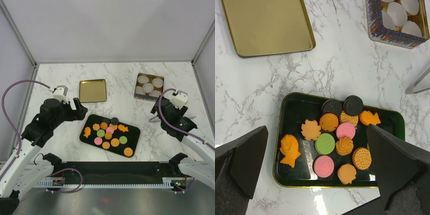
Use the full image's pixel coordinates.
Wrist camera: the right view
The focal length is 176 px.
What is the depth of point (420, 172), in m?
0.072
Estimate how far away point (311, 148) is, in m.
0.368
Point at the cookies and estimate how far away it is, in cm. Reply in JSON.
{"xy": [327, 143], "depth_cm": 37.2}
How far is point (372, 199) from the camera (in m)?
0.403
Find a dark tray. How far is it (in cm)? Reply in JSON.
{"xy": [290, 102], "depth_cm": 36.9}
